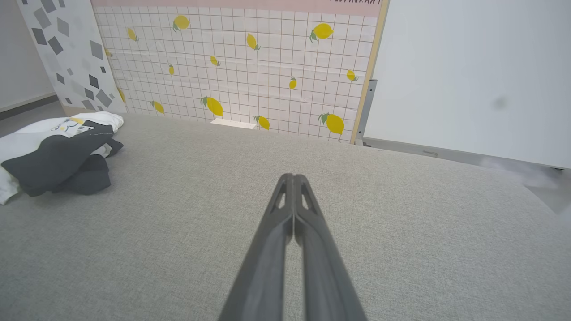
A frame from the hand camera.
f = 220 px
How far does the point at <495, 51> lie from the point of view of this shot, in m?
0.85 m.
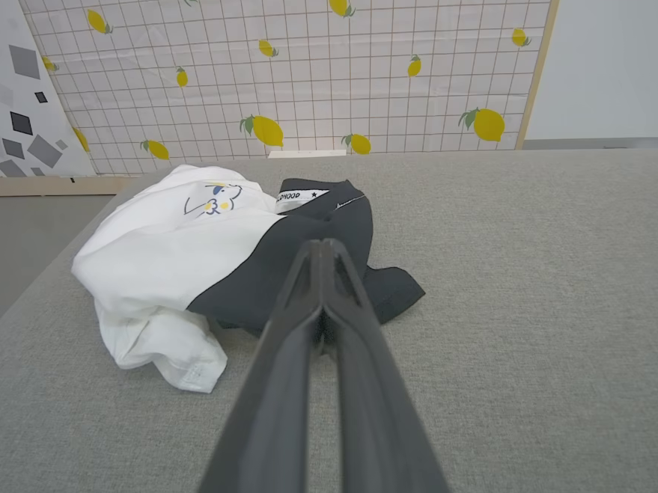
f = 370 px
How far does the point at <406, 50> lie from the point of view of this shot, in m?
0.84 m.
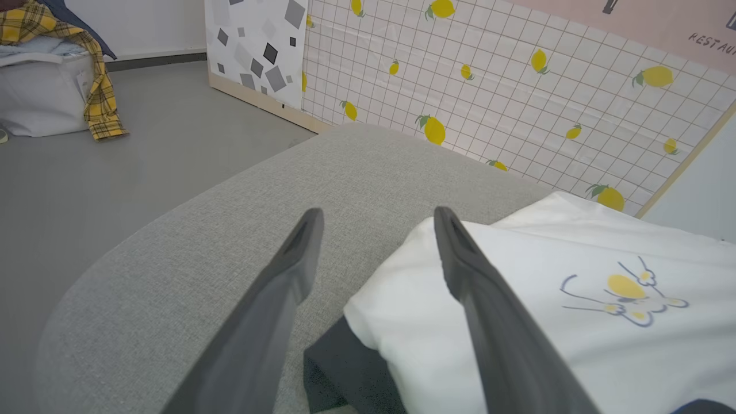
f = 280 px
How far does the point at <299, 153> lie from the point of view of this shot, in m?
0.40 m.
